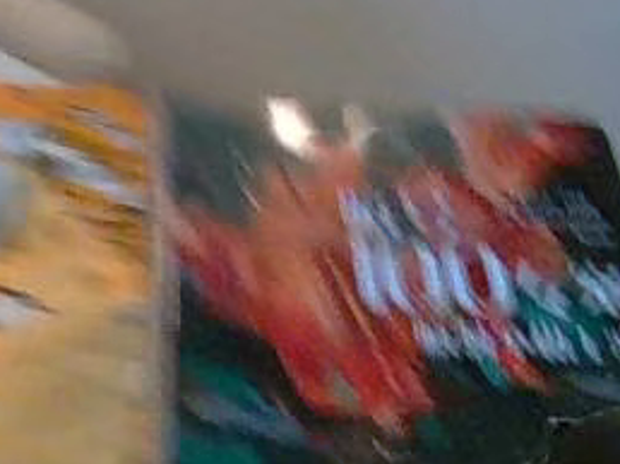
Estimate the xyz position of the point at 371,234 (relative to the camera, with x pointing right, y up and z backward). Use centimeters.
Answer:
(1.6, -0.1, -28.1)

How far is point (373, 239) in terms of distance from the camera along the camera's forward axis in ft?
0.92

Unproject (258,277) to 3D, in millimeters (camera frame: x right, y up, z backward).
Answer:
(-14, -12, -263)

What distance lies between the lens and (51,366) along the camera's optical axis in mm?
485

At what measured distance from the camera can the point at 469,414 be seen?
0.25m

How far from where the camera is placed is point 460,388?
25.4 centimetres

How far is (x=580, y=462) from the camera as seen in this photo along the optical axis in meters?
0.10

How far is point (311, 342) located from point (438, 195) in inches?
2.62

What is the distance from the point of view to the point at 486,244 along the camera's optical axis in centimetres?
28.7

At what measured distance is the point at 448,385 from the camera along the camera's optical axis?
0.25m

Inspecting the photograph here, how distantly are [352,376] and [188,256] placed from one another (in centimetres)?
5.4

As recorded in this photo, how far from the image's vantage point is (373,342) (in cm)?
25.8

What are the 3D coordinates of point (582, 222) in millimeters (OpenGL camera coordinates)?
(76, 1, -299)

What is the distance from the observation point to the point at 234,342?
24.8 cm

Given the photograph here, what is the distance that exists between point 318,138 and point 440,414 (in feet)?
0.31

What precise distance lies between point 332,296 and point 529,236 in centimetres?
6.3
